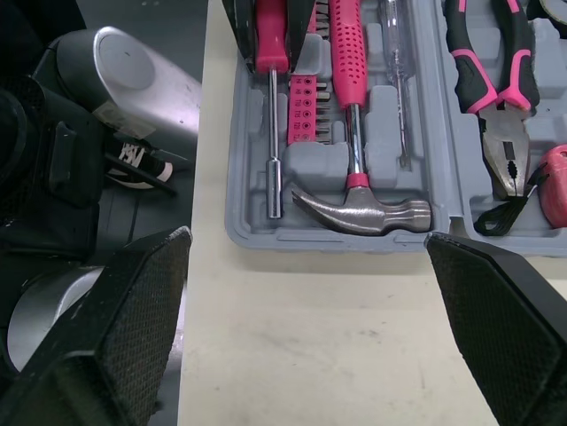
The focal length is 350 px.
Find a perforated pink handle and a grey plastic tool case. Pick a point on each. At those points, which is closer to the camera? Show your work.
Perforated pink handle: at (347, 42), depth ≈ 21.5 cm
Grey plastic tool case: at (447, 175), depth ≈ 18.9 cm
Comparison: 18.9 < 21.5
Closer: grey plastic tool case
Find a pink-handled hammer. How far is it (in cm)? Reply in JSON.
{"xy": [363, 216], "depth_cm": 18.5}
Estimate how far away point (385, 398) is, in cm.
17.3
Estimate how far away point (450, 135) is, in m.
0.197
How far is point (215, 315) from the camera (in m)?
0.187
